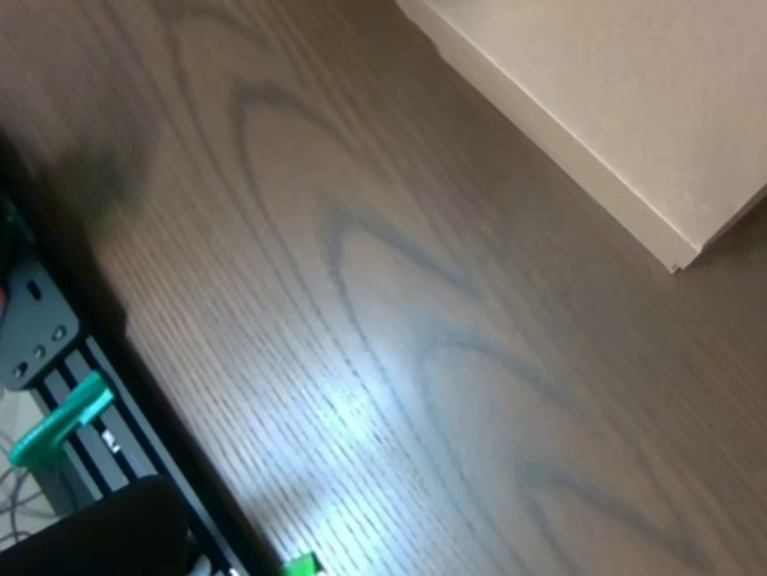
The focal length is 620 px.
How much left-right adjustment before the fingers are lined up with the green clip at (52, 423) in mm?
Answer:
Left 263 mm.
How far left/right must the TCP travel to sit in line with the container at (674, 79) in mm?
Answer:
Right 80 mm.
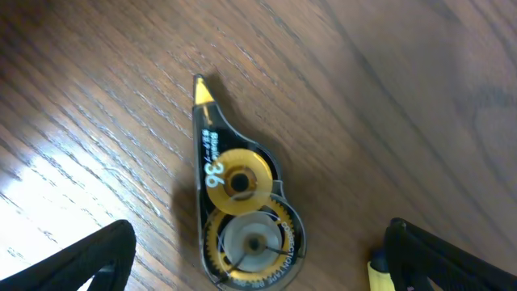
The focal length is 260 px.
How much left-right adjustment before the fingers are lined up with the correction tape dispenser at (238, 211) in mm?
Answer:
Left 8 mm.
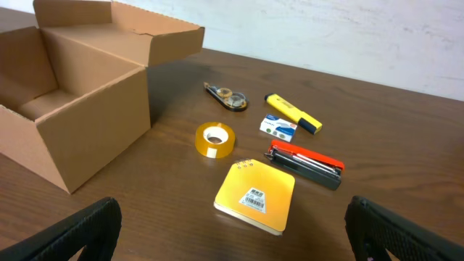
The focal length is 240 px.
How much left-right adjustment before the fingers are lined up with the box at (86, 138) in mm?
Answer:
Left 149 mm.
